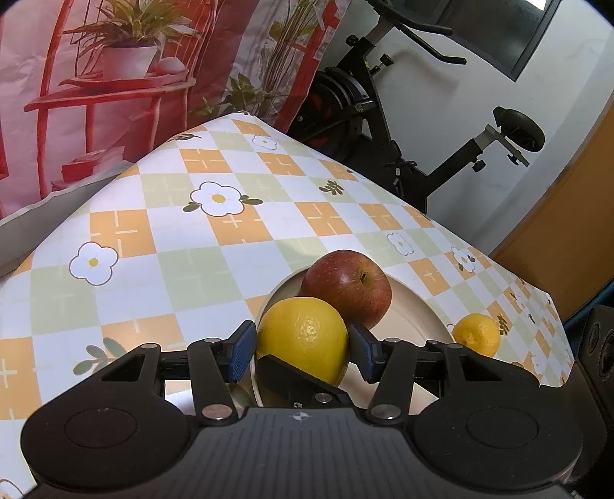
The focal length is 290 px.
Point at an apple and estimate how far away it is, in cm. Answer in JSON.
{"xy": [347, 288], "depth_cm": 18.4}
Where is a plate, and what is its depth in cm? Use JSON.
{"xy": [415, 311], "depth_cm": 25.5}
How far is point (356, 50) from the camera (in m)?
0.88
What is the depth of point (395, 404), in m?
0.06
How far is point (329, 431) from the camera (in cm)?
5.4
